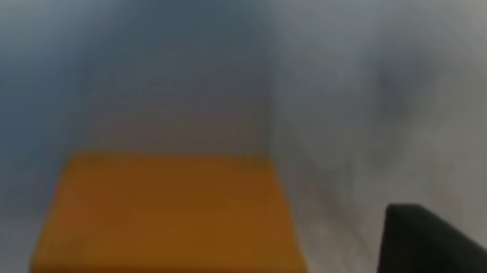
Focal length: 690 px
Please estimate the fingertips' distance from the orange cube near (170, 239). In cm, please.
1.5 cm.
